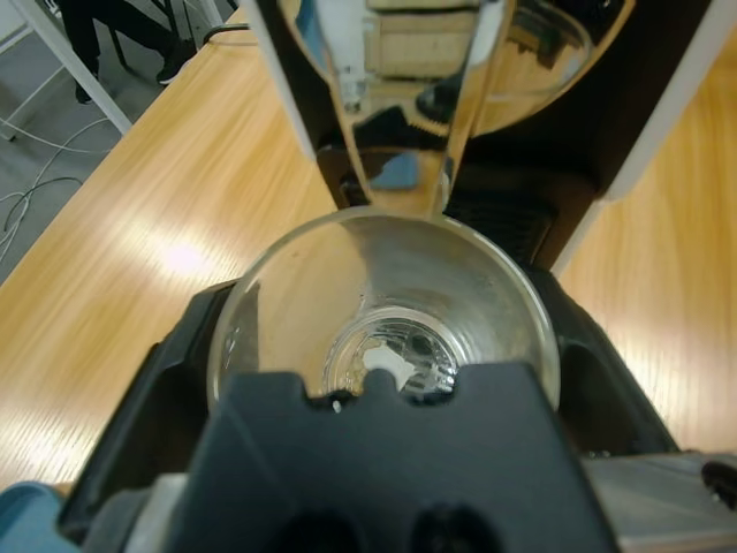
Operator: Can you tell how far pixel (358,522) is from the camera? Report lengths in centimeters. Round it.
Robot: 4
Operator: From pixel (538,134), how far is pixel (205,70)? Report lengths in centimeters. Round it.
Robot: 43
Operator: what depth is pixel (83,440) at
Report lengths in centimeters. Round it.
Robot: 21
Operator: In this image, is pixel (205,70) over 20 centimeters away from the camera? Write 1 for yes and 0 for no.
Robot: 1
